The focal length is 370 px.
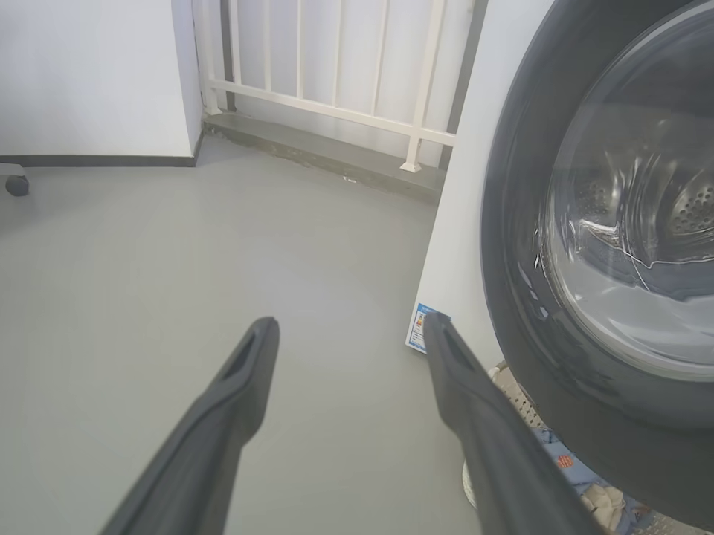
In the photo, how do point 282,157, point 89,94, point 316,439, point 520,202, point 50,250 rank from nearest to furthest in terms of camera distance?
point 520,202 < point 316,439 < point 50,250 < point 89,94 < point 282,157

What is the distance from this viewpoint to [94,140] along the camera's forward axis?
1.25m

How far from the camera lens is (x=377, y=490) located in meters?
0.52

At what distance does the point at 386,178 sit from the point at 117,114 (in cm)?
94.3

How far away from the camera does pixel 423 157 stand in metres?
1.36

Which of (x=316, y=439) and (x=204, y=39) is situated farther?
(x=204, y=39)

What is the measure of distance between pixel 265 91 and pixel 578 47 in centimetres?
133.4

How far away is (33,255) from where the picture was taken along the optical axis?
89.8 centimetres

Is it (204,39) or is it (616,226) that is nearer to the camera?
(616,226)

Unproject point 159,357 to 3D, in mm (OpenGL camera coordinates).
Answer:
(-365, -166, -682)

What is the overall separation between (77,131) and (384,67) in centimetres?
106.8

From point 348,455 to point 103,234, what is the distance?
0.90m

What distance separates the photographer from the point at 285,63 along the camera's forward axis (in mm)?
1373

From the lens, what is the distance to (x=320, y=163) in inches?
57.63

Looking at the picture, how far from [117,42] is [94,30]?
0.07 m

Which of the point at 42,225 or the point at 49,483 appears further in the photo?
the point at 42,225

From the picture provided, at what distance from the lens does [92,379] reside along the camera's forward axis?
62.6 centimetres

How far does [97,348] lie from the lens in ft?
2.25

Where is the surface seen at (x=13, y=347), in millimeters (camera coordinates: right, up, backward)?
(-636, -149, -664)

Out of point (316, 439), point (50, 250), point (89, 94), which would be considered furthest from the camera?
point (89, 94)

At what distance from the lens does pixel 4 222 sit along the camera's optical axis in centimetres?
101.1

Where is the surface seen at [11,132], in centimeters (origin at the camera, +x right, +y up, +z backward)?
(-117.1, 45.7, -119.1)

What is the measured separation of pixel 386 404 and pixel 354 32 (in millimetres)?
1176
